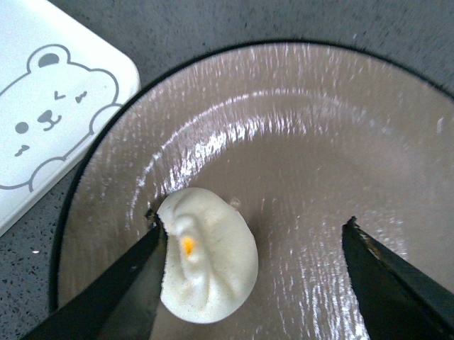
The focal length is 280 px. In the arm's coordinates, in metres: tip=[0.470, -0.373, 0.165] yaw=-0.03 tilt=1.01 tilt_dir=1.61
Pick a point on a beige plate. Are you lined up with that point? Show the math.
Beige plate: at (320, 134)
Spot straight below the gripper: (252, 250)
Gap right in the image ≈ 0.041 m
Gap up in the image ≈ 0.067 m
Image right, in the arm's axes = (cos(yaw), sin(yaw)) = (cos(-0.03), sin(-0.03)) = (1.000, -0.030)
Image up, in the arm's axes = (-sin(yaw), cos(yaw)) = (0.030, 1.000)
Move = gap right * image right + gap up * image up = 0.041 * (1.000, -0.030) + 0.067 * (0.030, 1.000) = (0.043, 0.066) m
Goal = tip + move = (0.470, -0.373) + (0.043, 0.066) = (0.513, -0.307) m
Length of the move = sqrt(0.043^2 + 0.066^2) = 0.079 m
Lined up (within 0.02 m)? 0.079 >= 0.02, so no
